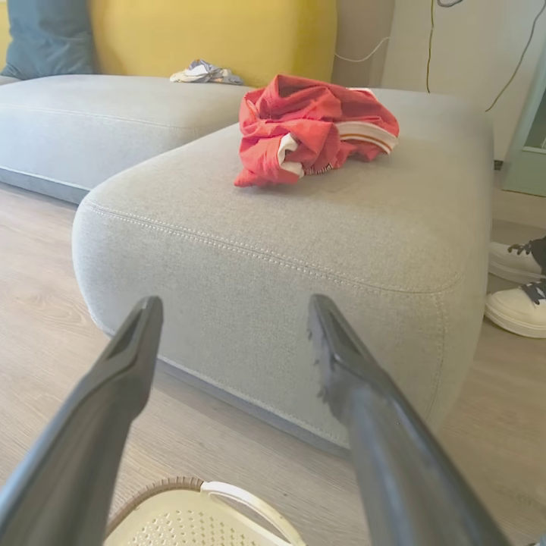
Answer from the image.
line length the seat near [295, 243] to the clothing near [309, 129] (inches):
5.8
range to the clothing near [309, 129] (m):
0.449
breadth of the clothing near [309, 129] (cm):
11.8
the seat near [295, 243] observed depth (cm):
41.1
